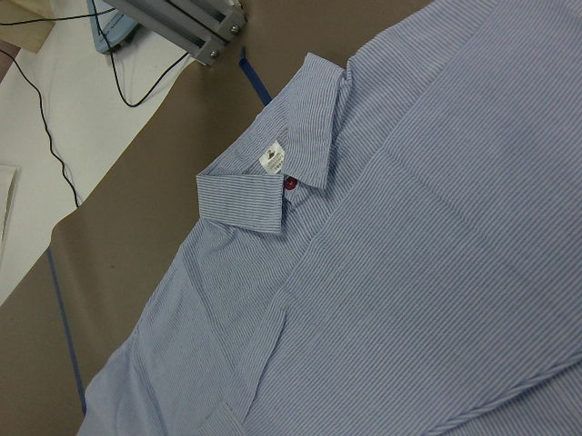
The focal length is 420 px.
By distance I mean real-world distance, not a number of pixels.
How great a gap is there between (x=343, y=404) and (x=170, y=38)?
35.7 cm

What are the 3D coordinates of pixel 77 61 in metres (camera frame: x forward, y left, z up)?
(0.855, 0.437, 0.317)

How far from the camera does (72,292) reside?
1.804 ft

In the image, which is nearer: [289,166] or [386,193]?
[386,193]

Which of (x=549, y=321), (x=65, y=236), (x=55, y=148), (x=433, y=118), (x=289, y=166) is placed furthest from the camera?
(x=55, y=148)

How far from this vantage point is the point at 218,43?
42.7cm

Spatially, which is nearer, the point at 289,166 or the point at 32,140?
the point at 289,166

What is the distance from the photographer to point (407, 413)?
0.28 meters

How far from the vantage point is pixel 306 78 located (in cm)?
35.9

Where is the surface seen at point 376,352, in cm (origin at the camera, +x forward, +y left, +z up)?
(30.1, -6.0, -9.8)

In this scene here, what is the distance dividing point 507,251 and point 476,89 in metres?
0.11

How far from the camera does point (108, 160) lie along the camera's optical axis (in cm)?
74.1

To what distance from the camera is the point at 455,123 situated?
29.3 cm

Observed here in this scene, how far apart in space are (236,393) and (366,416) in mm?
122

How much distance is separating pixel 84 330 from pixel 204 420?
0.23m

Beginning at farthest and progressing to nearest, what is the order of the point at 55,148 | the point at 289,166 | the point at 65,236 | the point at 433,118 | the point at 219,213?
1. the point at 55,148
2. the point at 65,236
3. the point at 219,213
4. the point at 289,166
5. the point at 433,118

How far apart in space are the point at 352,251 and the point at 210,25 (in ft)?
0.86

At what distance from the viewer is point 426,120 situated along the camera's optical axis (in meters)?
0.30

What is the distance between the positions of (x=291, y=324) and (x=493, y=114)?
0.22 meters

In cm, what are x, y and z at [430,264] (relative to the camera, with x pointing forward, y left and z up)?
(28.8, -9.5, -3.3)

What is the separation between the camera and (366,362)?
0.30 m

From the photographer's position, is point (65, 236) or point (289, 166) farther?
point (65, 236)

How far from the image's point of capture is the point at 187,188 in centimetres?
44.8
